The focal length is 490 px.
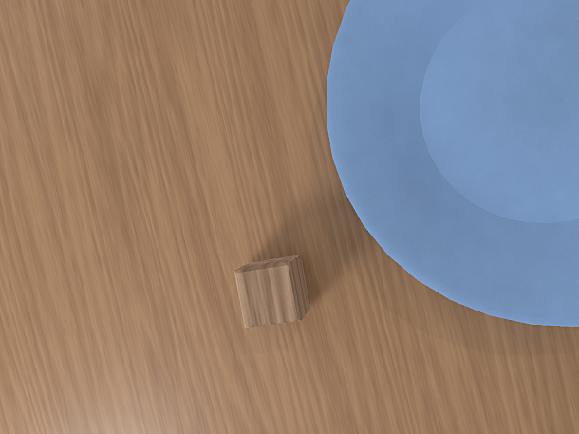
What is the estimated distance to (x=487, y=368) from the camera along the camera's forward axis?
0.677ft

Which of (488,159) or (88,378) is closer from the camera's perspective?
(488,159)

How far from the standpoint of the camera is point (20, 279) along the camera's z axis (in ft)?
0.828

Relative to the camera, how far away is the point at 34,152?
0.247 m

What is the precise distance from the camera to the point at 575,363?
199mm

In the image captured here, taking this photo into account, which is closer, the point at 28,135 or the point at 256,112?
the point at 256,112

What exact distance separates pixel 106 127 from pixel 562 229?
208 millimetres

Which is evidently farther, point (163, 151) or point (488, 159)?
point (163, 151)

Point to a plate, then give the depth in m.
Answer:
[473, 143], 0.199 m

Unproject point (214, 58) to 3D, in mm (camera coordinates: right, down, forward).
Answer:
(-34, -73, 224)

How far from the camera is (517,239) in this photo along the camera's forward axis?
0.194m

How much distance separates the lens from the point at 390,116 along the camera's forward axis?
0.200 m

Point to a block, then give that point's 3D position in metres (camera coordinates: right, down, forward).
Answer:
(272, 292), at (-0.007, 0.031, 0.199)

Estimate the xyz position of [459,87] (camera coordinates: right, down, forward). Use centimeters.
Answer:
(7.0, -5.3, 19.9)

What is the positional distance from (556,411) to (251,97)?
18.8 centimetres

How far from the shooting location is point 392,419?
0.709 feet

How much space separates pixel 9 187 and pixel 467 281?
0.742 feet

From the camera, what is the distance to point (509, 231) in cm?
19.6

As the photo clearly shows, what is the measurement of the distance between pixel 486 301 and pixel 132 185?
0.167 metres
